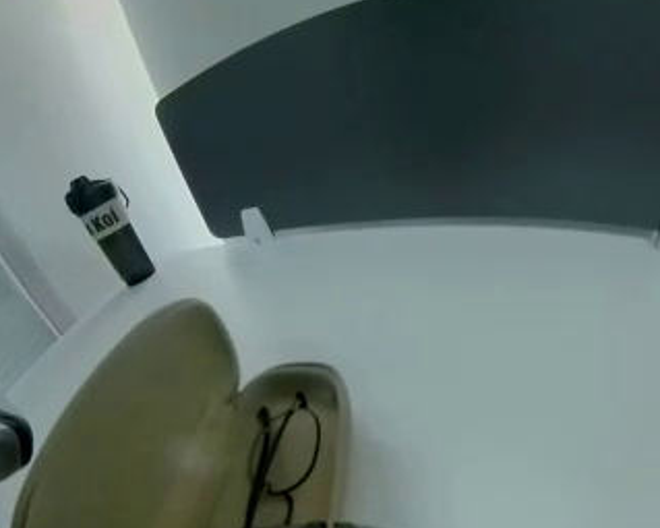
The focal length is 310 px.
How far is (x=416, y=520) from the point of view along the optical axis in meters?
0.108

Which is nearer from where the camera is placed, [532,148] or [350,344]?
[350,344]

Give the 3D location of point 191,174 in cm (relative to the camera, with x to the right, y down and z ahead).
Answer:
(-21.7, -15.0, 49.7)

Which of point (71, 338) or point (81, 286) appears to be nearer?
point (71, 338)

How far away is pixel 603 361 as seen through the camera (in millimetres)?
160

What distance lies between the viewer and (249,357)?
0.254 metres

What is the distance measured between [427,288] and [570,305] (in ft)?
0.394

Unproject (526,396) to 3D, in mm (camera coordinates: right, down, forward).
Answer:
(117, 71, 154)

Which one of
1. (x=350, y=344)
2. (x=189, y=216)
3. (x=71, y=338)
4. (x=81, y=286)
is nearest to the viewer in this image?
(x=350, y=344)

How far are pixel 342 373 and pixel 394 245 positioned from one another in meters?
0.200

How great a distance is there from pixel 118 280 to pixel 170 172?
0.272 meters

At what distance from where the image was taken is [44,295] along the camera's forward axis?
1.605ft

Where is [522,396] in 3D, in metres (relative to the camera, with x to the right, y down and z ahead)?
(0.115, 0.071, 0.154)

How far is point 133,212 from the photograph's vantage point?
0.643 m

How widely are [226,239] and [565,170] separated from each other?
1.605 feet

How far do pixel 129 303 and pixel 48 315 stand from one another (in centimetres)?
21.2

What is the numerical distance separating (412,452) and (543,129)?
12.65 inches

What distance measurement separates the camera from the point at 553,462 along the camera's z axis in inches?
4.49

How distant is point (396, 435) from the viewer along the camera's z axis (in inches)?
6.05

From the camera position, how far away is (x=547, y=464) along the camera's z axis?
0.375 ft

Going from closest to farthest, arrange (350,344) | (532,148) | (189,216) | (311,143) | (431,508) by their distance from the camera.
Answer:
(431,508) < (350,344) < (532,148) < (311,143) < (189,216)

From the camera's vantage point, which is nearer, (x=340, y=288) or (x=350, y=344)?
(x=350, y=344)

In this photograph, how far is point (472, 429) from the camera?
14.5 cm
